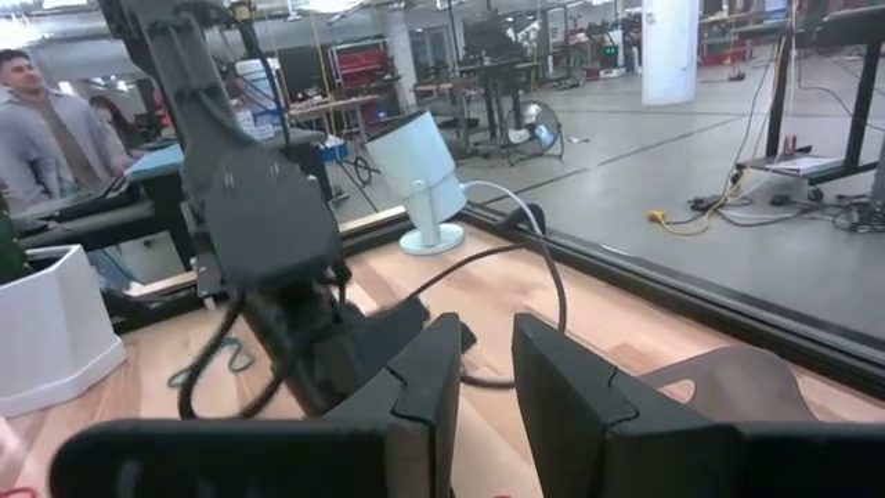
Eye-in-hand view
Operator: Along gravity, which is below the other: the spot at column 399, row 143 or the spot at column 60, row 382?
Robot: the spot at column 60, row 382
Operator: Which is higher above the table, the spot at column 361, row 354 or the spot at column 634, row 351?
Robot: the spot at column 361, row 354
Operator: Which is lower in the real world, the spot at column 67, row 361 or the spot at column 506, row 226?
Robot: the spot at column 506, row 226
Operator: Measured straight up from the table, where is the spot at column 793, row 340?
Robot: approx. 15 millimetres
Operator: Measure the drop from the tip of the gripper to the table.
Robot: approx. 205 millimetres
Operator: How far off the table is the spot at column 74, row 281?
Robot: approx. 114 millimetres
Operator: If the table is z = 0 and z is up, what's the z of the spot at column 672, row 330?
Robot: approx. 0 millimetres
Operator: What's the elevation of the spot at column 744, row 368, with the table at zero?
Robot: approx. 77 millimetres
